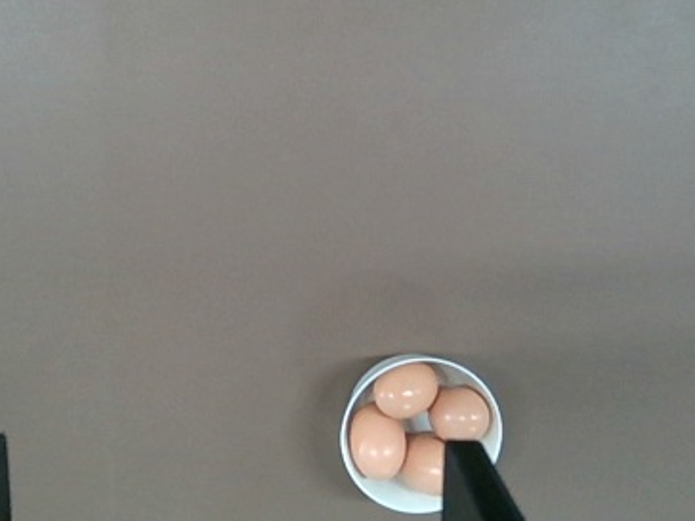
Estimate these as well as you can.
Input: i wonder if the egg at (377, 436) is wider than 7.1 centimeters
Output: no
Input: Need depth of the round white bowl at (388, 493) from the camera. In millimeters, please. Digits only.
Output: 537
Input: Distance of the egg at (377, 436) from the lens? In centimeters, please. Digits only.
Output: 53
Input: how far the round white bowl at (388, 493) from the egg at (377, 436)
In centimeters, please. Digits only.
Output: 5
